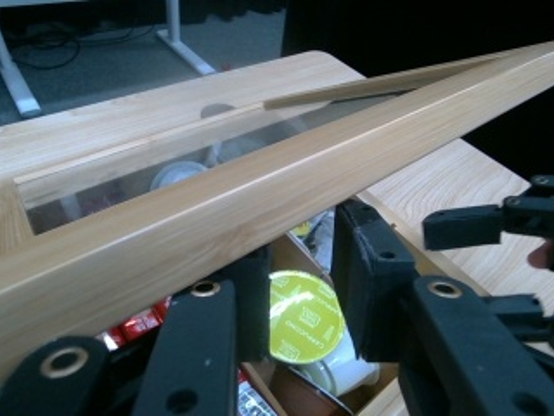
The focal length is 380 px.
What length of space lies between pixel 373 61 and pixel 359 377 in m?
1.003

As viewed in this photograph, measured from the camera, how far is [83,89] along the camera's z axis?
1.581 m

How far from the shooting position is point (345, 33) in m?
1.103

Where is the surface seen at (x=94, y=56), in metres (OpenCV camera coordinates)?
(-0.884, -0.732, 1.778)

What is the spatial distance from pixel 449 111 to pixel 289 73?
47.2 cm

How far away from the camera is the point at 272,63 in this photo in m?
0.558

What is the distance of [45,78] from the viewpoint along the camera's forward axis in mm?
1598

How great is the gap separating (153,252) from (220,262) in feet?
0.046

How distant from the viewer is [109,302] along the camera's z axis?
0.063 m

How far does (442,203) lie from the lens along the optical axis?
1.322ft

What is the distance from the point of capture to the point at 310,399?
0.199m

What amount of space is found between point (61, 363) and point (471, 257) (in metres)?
0.372

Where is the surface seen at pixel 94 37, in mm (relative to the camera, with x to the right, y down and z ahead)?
(-942, -879, 1895)

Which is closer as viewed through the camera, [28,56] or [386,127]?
[386,127]

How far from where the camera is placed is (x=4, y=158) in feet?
1.142

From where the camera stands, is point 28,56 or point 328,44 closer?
point 328,44

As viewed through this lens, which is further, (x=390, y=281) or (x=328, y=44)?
(x=328, y=44)
